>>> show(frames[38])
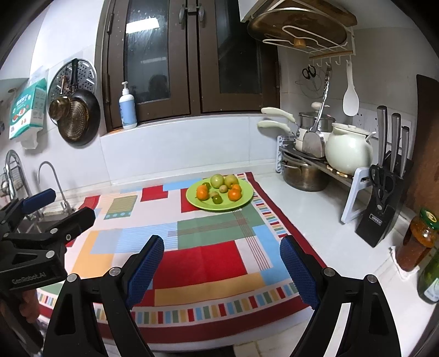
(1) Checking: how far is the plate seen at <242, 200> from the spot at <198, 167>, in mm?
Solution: 254 millimeters
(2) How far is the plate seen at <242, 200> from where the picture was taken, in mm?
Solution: 503 millimeters
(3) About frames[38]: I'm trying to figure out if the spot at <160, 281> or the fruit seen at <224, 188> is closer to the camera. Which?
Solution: the spot at <160, 281>
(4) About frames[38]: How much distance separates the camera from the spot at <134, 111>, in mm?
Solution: 525 millimeters
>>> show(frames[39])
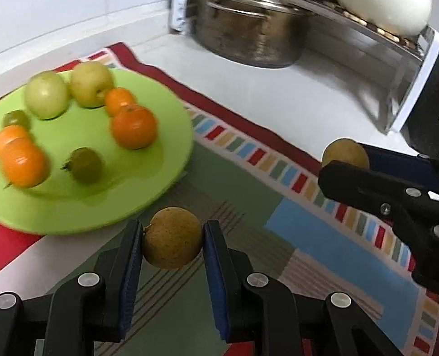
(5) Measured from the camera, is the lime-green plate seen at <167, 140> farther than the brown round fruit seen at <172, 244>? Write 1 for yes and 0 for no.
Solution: 1
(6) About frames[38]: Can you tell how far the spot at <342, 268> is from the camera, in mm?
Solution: 268 millimeters
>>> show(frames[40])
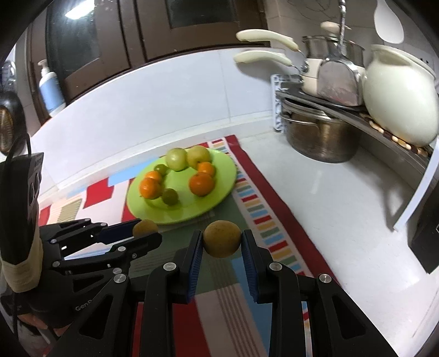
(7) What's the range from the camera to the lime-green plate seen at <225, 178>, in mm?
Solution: 297 millimeters
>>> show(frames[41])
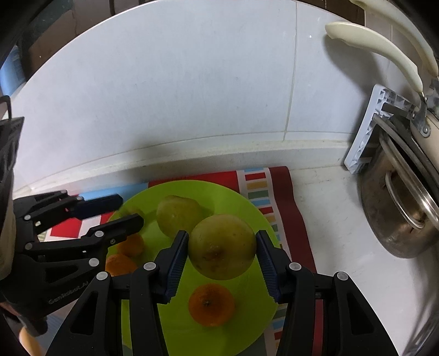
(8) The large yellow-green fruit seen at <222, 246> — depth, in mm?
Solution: 92 millimeters
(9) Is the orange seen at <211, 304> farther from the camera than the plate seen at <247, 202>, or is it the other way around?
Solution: the plate
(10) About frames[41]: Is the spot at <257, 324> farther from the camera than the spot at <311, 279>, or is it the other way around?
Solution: the spot at <257, 324>
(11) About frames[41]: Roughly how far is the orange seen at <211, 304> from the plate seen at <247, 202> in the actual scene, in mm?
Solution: 118 millimeters
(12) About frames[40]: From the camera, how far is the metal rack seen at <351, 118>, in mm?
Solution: 195 millimeters
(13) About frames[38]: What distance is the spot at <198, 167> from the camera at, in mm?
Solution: 664 millimeters
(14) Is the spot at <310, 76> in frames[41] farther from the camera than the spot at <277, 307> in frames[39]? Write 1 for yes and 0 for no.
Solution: 1
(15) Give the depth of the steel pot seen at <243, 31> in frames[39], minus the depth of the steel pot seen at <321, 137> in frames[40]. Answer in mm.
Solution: 74 millimeters
